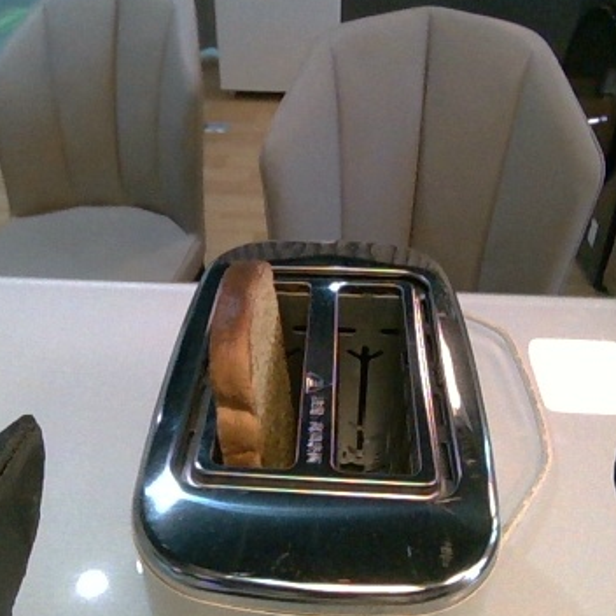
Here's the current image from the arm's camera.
**Question:** Could you work out how far sideways the hand has to go to line up with the bread near (244, 363) (inches)?
**Answer:** 0.8 in to the left

**Question:** In the end effector's frame, what's the up/down move from the current aim to the toaster near (317, 518) (inches)?
**Answer:** 5.7 in down

**Question:** How far past the fingertips, in the pointing direction, is the toaster near (317, 518) (inches)?
**Answer:** 4.6 in

**Question:** 2.8 in forward along the gripper axis — would that still leave it short of the bread near (244, 363)?
**Answer:** Yes

